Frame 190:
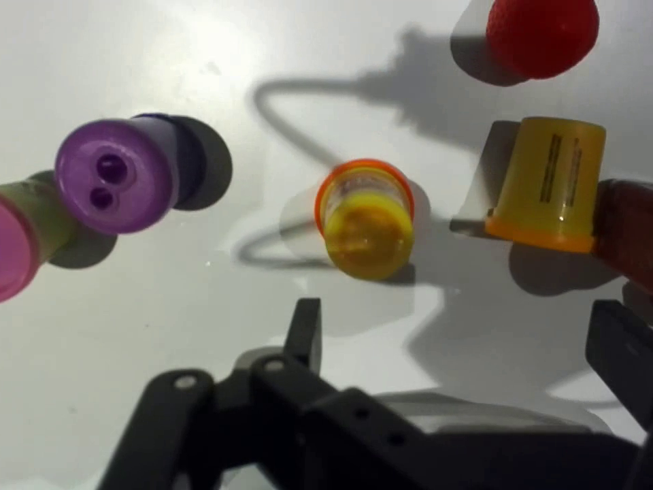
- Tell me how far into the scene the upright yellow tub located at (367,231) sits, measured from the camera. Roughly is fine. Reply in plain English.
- It's about 20 centimetres away.
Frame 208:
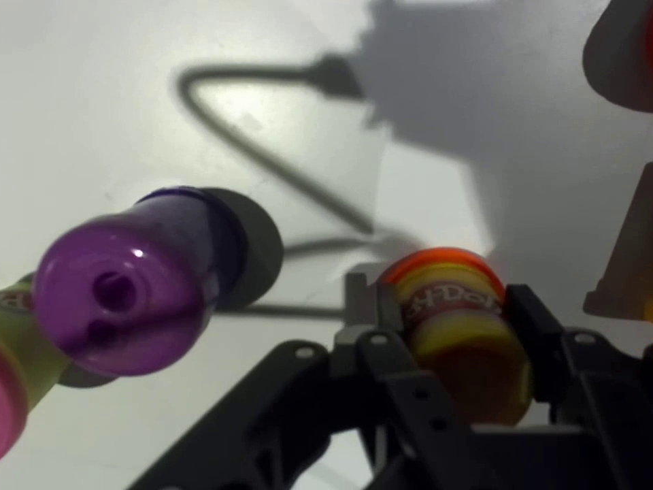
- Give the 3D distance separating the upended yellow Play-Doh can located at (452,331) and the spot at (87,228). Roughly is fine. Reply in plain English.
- About 10 centimetres apart.
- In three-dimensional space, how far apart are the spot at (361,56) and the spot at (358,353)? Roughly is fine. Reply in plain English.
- 10 centimetres or so.
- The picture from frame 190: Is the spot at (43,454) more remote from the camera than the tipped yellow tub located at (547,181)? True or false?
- True
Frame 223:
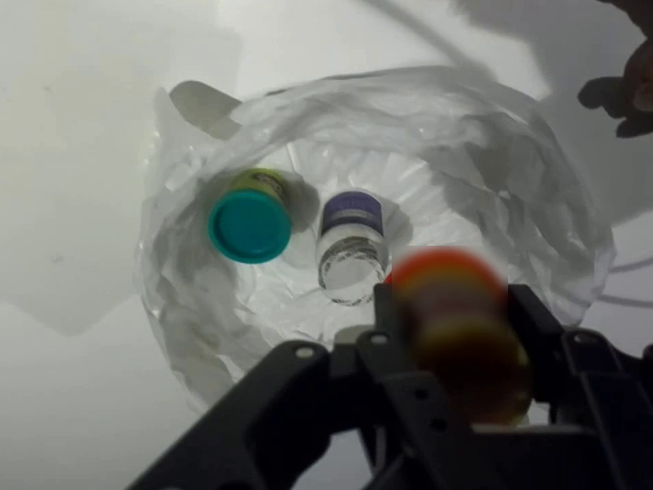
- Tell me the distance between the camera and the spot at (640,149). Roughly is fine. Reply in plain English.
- About 33 centimetres from the camera.
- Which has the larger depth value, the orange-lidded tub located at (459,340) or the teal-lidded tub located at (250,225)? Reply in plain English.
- The teal-lidded tub is deeper.
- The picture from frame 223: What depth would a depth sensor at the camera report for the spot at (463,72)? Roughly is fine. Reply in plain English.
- Roughly 31 centimetres.
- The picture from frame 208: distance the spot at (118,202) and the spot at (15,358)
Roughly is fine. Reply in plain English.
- About 6 centimetres, straight-line.
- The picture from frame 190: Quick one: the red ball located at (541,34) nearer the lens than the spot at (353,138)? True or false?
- True
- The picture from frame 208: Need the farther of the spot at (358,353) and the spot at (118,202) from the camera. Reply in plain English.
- The spot at (118,202) is further away.
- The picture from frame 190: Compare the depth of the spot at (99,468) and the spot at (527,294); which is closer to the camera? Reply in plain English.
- That's the spot at (527,294).
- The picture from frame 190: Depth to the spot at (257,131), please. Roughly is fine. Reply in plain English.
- 25 centimetres from the camera.
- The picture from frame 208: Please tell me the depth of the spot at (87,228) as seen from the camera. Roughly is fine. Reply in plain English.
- It's 13 centimetres away.
